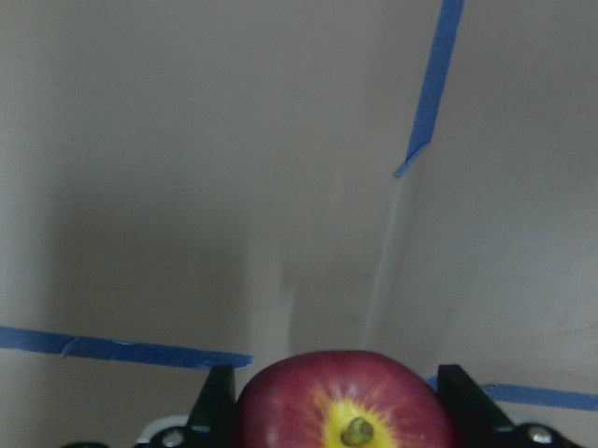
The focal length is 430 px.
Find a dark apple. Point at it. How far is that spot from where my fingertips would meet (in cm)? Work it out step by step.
Where the fingertips would meet: pixel (335, 380), depth ≈ 16.0 cm
Dark apple: pixel (339, 399), depth ≈ 14.1 cm
Ahead = object depth − fingertip depth = 14.1 − 16.0 = -1.9 cm
Right of the fingertips ≈ 0.0 cm
Down from the fingertips ≈ -0.1 cm
Total distance = √(ahead² + right² + down²) = √((-1.9)² + 0.0² + (-0.1)²) = 1.9 cm
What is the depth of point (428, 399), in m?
0.146
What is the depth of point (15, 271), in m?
0.188
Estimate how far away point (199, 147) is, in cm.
18.8
